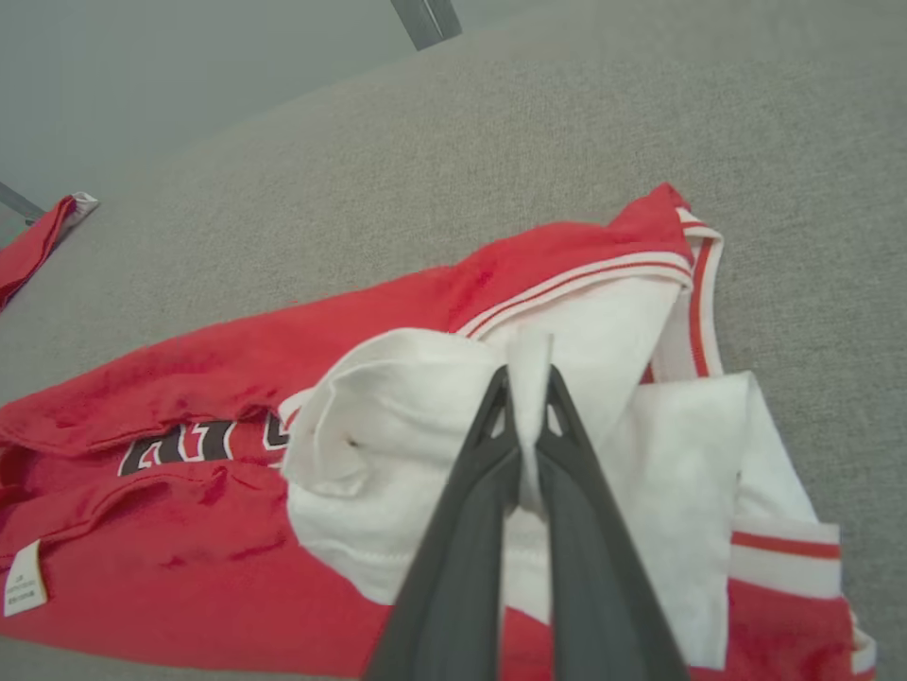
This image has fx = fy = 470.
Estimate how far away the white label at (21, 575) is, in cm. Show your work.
True size ~ 2.9 cm
Endpoints: (18, 551), (26, 610)
Size in the image = sqrt((26 - 18)**2 + (610 - 551)**2) = 60 px
Distance from the camera = focal length * true size / size in the image = 470 * 2.9 / 60 = 22.7 cm
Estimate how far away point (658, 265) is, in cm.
14.2
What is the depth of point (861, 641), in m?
0.11
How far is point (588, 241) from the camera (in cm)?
16.4
